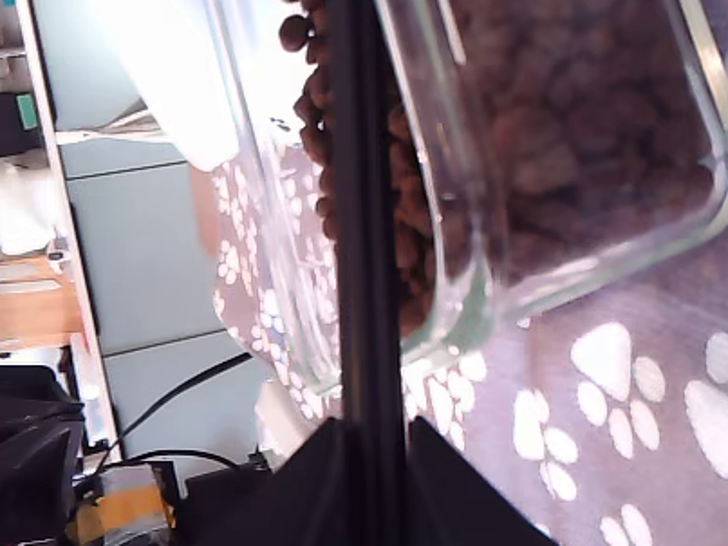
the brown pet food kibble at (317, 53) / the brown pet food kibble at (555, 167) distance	6.2 centimetres
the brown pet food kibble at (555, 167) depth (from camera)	12.7 centimetres
